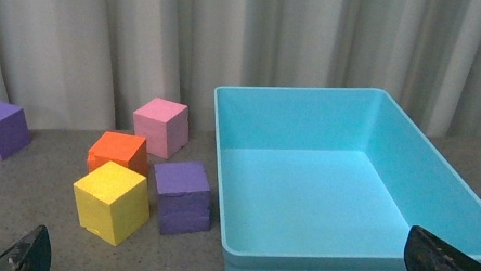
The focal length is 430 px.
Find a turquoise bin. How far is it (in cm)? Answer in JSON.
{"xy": [328, 172], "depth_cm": 60.5}
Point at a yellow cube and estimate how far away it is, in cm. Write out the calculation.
Position in the image: (112, 197)
Opposite edges: (94, 171), (133, 232)
Size in the image = sqrt((133 - 94)^2 + (232 - 171)^2) = 72 px
Physical size ≈ 8.4 cm
Distance from the camera = focal length * physical size / size in the image = 430 * 8.4 / 72 = 50.2 cm
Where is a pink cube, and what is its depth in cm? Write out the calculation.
Position in the image: (159, 119)
Opposite edges: (160, 99), (160, 156)
Size in the image = 156 - 99 = 57 px
Physical size ≈ 9.0 cm
Distance from the camera = focal length * physical size / size in the image = 430 * 9.0 / 57 = 67.9 cm
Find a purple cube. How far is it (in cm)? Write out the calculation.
Position in the image: (184, 195)
Opposite edges: (180, 162), (187, 232)
Size in the image = sqrt((187 - 180)^2 + (232 - 162)^2) = 70 px
Physical size ≈ 8.2 cm
Distance from the camera = focal length * physical size / size in the image = 430 * 8.2 / 70 = 50.4 cm
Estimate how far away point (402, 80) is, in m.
0.691
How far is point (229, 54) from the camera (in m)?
0.686
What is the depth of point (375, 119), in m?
0.621
